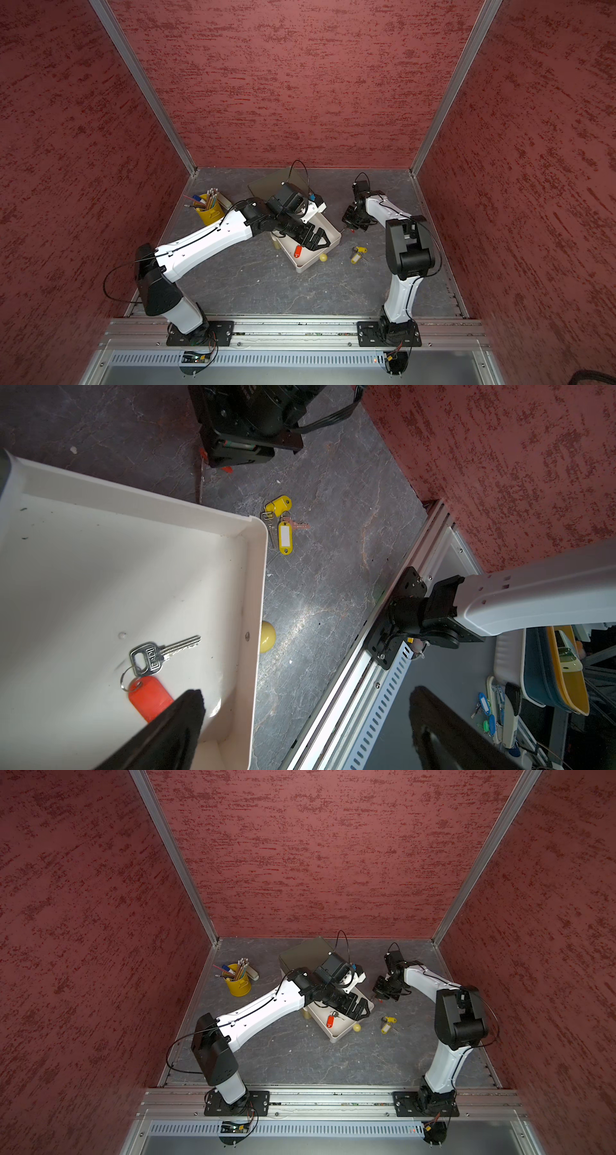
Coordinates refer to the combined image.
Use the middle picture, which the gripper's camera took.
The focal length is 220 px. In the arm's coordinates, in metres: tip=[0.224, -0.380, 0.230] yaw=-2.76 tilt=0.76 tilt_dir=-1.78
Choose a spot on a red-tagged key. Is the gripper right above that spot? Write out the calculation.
Red-tagged key: pixel (150, 696)
Where the gripper would land: (247, 653)
Error right in the picture ≈ -0.073 m
Error up in the picture ≈ -0.032 m
Picture right, in the arm's axes = (cos(yaw), sin(yaw)) = (cos(-2.76), sin(-2.76)) = (-0.928, -0.372)
Picture up, in the arm's axes = (-sin(yaw), cos(yaw)) = (0.372, -0.928)
Move = error right × picture right + error up × picture up = -0.073 × (-0.928, -0.372) + (-0.032) × (0.372, -0.928) = (0.056, 0.057) m
New position = tip + move = (0.224, -0.380) + (0.056, 0.057) = (0.280, -0.323) m
Distance to move = √(0.056² + 0.057²) = 0.080 m
Lined up (within 0.02 m)? 0.080 ≥ 0.02, so no
